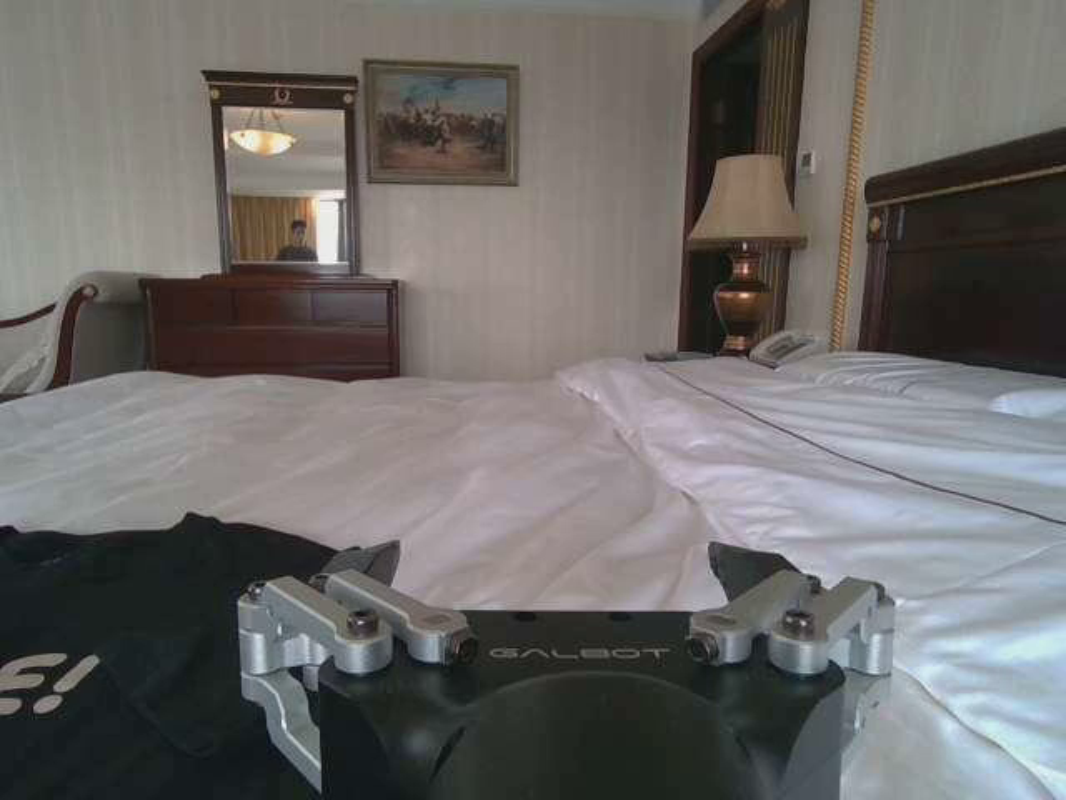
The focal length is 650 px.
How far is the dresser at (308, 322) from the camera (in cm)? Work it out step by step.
Actual size ~ 114.9 cm
Endpoints: (147, 317), (399, 325)
Apparent size = sqrt((399 - 147)**2 + (325 - 317)**2) = 252 px
Distance from the camera = focal length * actual size / apparent size = 650 * 114.9 / 252 = 296.4 cm
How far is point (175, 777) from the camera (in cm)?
32.5
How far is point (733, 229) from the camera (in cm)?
230.2
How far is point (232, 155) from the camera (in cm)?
330.5
